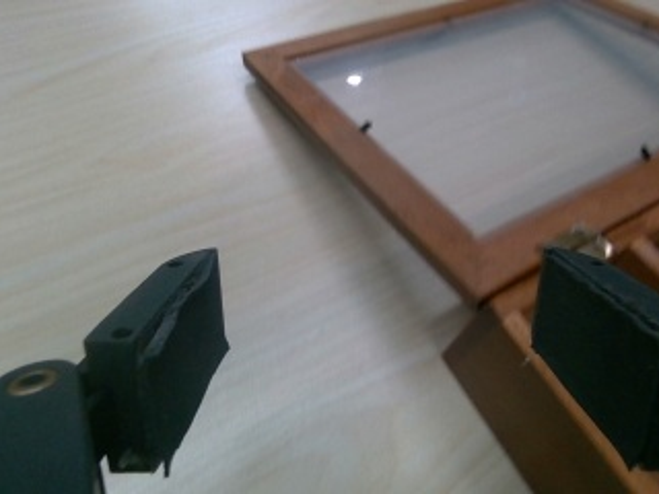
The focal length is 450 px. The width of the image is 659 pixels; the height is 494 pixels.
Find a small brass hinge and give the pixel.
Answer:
[581,241]

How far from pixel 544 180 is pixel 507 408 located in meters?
0.139

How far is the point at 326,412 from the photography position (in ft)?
0.538

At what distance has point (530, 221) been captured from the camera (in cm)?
16.1

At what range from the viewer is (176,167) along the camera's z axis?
219mm

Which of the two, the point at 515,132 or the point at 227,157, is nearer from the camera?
the point at 227,157

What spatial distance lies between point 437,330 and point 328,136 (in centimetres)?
9.7

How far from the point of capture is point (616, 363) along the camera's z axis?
7.2 cm

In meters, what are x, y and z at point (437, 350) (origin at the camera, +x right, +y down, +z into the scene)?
(0.044, 0.042, 0.181)

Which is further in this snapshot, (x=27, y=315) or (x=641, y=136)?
(x=641, y=136)

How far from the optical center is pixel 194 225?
0.202 metres

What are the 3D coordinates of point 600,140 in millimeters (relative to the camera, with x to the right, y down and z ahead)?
(160, -63, 259)

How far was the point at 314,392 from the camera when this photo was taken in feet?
0.550

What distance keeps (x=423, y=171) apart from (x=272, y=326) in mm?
114

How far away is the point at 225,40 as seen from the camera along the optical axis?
0.277 metres

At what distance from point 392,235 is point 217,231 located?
0.080 meters

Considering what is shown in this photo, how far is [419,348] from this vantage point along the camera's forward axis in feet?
0.592

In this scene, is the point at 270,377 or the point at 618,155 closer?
the point at 270,377
